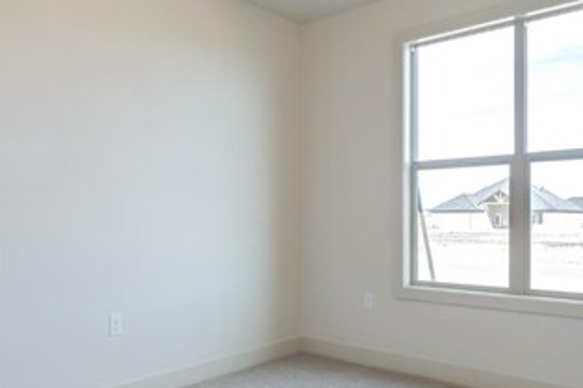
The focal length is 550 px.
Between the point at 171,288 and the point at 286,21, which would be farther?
the point at 286,21

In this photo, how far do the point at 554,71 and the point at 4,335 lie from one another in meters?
3.38

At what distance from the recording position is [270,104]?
429cm

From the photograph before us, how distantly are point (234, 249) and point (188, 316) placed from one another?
1.96ft

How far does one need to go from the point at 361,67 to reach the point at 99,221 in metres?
2.19

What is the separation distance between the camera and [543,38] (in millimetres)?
3387

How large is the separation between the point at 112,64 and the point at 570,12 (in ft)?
8.83

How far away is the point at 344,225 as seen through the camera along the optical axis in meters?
4.21

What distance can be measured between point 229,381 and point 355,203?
1.57m

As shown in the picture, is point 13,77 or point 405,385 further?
point 405,385

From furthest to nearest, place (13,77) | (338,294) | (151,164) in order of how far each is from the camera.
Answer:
(338,294) → (151,164) → (13,77)

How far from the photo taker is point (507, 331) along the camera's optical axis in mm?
3359

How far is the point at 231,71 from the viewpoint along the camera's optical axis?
398cm

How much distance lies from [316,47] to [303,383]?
257 centimetres

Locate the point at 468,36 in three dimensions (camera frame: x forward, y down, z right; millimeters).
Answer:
(3727, -1038, 1174)

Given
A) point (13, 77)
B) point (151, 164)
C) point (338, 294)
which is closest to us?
point (13, 77)

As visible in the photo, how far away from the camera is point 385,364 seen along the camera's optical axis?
3.90 metres

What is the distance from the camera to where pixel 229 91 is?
3967 mm

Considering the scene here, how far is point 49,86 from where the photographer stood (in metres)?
2.97

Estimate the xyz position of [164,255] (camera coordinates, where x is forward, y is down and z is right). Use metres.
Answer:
(3.49, 0.39, -0.80)

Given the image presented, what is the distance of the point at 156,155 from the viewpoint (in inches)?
137

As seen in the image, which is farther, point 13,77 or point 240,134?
point 240,134

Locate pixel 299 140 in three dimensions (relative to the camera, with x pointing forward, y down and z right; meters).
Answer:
(4.51, -0.43, 0.07)
